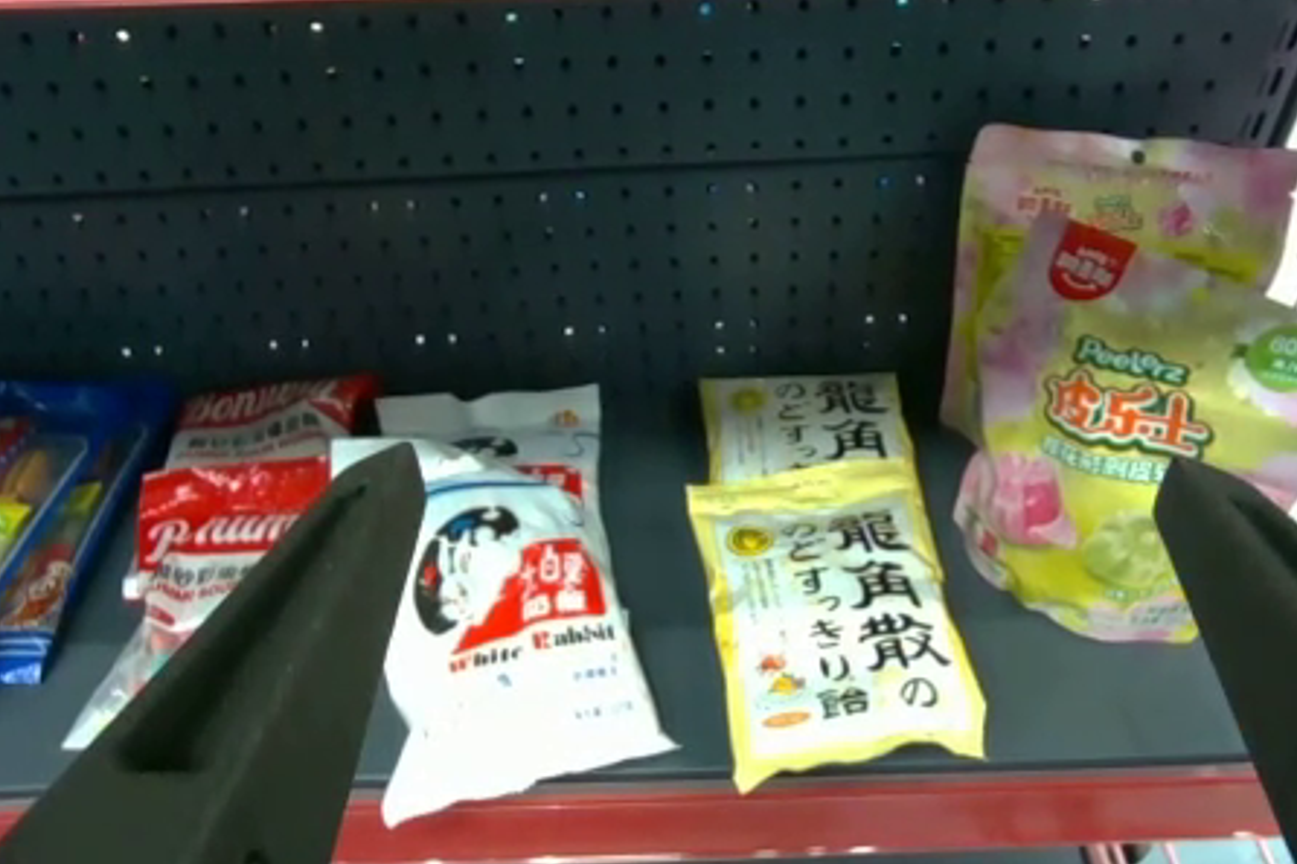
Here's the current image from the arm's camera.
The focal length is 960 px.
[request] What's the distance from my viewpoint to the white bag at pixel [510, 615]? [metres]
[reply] around 0.407 m
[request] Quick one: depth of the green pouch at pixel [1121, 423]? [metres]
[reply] around 0.390 m
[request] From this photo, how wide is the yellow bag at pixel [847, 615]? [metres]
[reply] around 0.104 m
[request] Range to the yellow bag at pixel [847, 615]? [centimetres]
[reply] around 43.4 cm
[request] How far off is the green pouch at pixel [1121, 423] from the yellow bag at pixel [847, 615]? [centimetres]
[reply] around 14.1 cm
